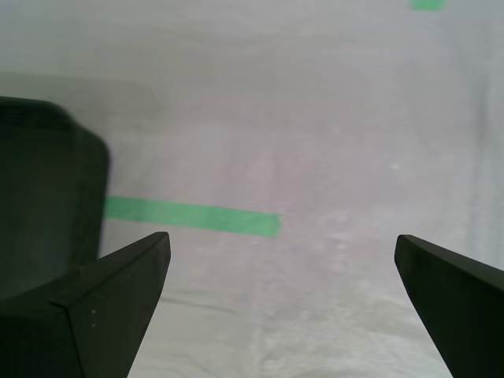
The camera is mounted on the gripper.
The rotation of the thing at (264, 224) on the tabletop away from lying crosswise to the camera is 7°.
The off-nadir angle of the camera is 4°.
